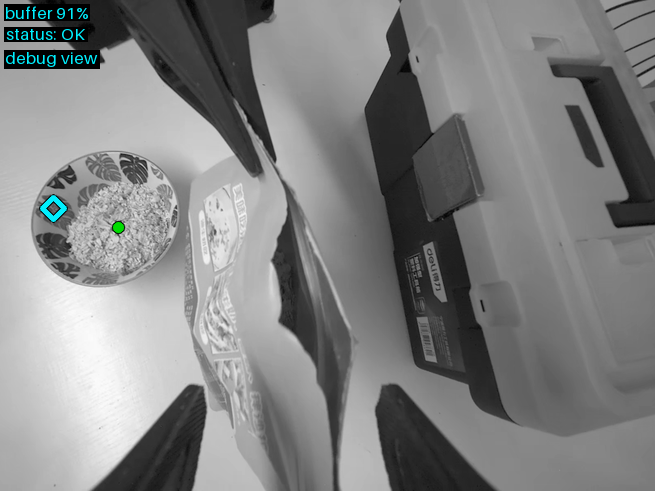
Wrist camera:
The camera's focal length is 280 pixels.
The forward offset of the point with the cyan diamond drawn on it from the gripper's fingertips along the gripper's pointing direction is 7 inches.
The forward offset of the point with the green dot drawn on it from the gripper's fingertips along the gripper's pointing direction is 7 inches.
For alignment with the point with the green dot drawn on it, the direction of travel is left.
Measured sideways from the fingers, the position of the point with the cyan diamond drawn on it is 9 inches left.
